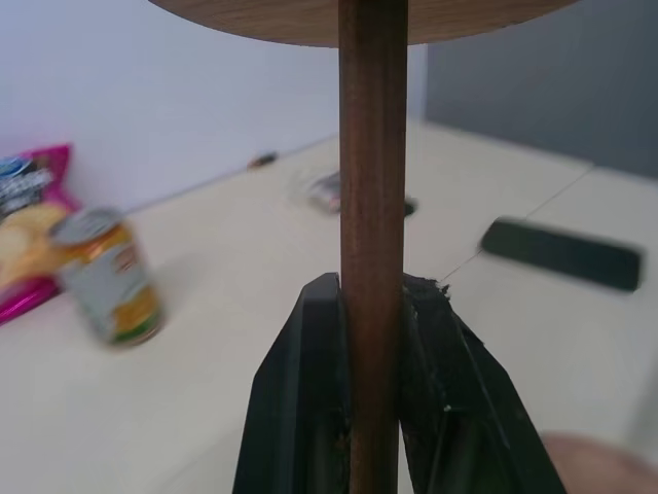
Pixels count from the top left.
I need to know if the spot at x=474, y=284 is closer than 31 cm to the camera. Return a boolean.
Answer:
False
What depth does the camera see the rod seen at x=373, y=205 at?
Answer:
Roughly 7.8 cm
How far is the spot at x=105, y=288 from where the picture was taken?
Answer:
Roughly 34.7 cm
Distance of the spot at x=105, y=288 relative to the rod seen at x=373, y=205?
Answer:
Roughly 33.8 cm
